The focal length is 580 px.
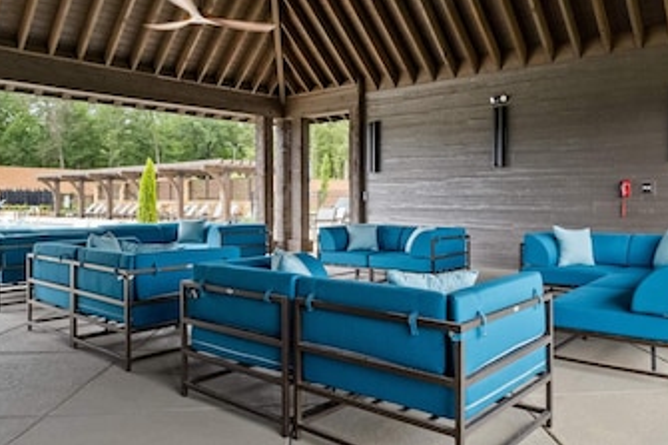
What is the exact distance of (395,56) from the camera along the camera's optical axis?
32.2ft

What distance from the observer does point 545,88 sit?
337 inches

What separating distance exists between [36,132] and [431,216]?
98.1 feet

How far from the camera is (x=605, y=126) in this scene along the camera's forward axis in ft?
26.2

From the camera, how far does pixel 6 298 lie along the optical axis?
7158 millimetres

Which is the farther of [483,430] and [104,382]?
[104,382]

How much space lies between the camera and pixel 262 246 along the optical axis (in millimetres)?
8310

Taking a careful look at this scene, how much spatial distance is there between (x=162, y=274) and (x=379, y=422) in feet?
7.14

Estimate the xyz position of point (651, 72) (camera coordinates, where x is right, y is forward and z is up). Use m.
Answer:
(4.36, 7.53, 2.06)

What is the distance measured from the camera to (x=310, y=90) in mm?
11824

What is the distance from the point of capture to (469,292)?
2.48m

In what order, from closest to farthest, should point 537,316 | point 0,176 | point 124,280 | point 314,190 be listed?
point 537,316 → point 124,280 → point 314,190 → point 0,176

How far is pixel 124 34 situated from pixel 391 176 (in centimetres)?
513

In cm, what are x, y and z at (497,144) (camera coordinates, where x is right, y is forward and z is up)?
(265, 904, 126)

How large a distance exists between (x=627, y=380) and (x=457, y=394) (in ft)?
6.75

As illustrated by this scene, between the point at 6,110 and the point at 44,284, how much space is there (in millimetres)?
32862

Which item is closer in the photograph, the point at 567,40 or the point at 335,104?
the point at 567,40

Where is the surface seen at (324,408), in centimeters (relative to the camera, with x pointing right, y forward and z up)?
(-4, 315, -99)

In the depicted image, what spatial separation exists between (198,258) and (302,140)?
752 cm

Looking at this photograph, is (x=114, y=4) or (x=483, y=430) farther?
(x=114, y=4)

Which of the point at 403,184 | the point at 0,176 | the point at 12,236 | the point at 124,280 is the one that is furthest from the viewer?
the point at 0,176

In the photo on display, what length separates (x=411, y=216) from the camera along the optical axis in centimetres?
1042

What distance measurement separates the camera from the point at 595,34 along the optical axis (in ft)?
26.2
